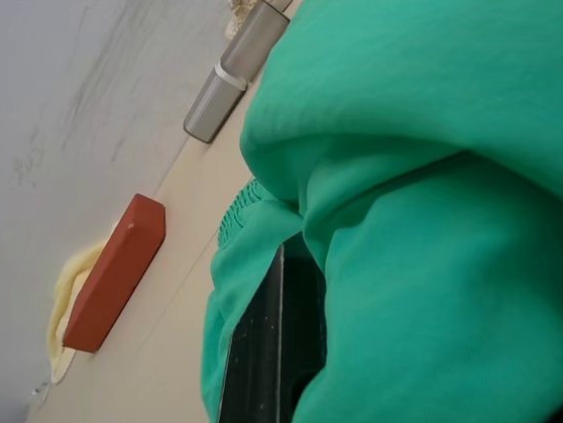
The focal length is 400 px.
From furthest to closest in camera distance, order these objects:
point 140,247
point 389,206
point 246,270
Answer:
point 140,247 → point 246,270 → point 389,206

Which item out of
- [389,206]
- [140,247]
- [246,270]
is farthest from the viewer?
[140,247]

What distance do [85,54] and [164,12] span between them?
0.486 ft

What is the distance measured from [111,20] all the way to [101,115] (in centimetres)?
15.9

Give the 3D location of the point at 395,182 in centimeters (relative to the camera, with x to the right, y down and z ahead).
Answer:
(1.7, -0.4, 5.9)

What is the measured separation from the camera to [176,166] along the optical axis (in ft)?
2.446

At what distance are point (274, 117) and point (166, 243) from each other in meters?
0.550

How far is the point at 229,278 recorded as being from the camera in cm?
12.1

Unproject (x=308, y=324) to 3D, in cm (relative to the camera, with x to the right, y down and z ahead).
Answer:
(0.4, 1.8, 6.2)

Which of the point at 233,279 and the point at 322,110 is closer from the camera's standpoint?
the point at 322,110

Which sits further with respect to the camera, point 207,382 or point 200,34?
point 200,34

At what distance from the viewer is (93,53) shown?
2.156 ft

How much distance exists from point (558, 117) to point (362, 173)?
0.033m

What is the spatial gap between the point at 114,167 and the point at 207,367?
0.697m

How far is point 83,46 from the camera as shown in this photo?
650 millimetres

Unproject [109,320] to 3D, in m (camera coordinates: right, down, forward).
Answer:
(-0.271, 0.171, 0.630)

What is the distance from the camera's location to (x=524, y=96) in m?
0.062

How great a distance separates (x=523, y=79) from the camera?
0.063 m

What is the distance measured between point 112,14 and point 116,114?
163mm

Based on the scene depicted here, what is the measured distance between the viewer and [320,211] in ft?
0.215

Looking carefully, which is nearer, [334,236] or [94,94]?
[334,236]

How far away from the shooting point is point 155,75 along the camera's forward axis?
696mm

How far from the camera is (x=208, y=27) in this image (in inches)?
26.90
